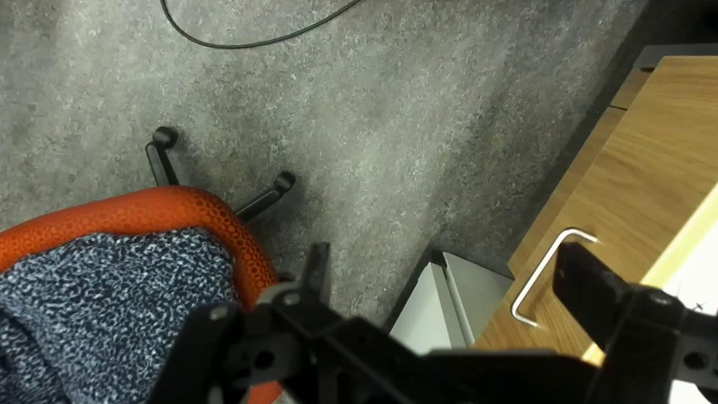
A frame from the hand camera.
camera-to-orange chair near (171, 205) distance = 71.0 cm
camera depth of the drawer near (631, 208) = 35.3 cm
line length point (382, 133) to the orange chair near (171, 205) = 61.7 cm
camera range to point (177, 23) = 109.4 cm
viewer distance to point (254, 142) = 119.0 cm
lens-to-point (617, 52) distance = 103.8 cm
